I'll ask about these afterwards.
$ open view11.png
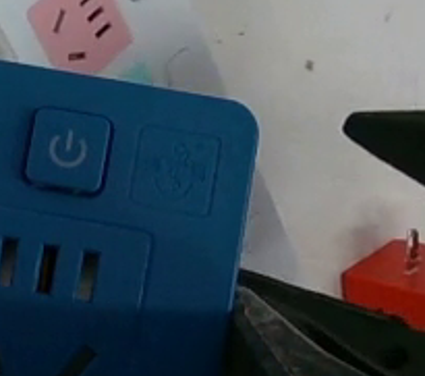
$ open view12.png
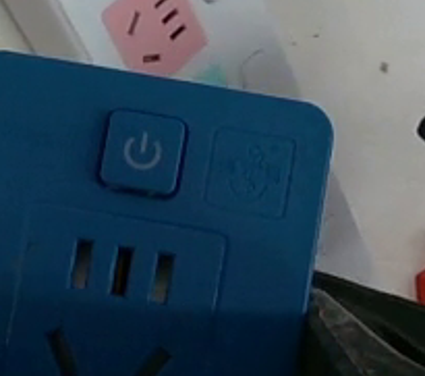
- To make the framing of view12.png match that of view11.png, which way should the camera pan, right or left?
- Right
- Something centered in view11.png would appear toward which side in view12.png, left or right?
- Right
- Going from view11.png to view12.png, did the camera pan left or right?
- Left
